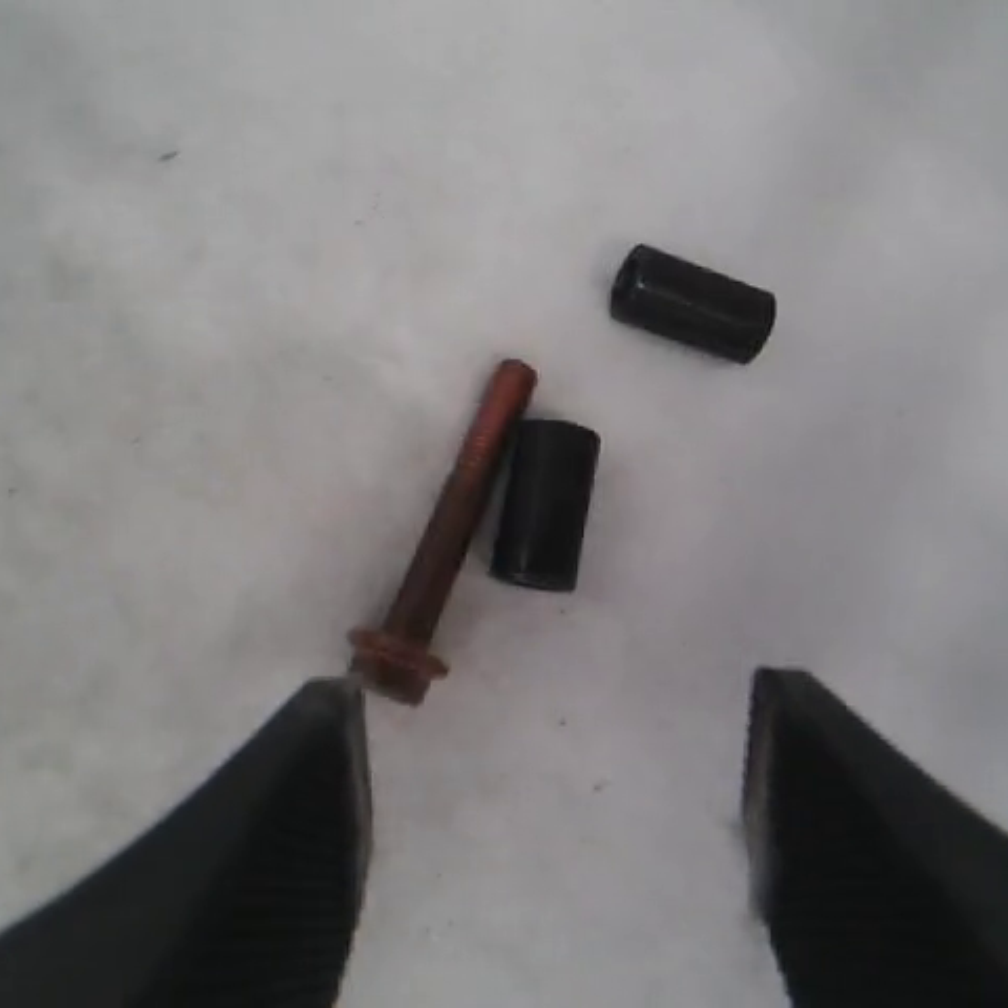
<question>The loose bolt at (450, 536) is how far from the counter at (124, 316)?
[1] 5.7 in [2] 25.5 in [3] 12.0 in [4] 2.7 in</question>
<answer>4</answer>
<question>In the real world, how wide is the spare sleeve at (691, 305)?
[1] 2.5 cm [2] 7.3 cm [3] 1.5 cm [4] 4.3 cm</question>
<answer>3</answer>
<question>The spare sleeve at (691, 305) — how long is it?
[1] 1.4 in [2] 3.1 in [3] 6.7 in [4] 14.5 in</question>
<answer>1</answer>
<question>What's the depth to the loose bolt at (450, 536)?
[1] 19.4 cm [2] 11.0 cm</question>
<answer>1</answer>
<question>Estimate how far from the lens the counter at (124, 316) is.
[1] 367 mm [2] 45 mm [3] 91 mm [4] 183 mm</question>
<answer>4</answer>
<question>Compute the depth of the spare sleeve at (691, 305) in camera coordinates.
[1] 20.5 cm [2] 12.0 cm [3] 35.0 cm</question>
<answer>1</answer>
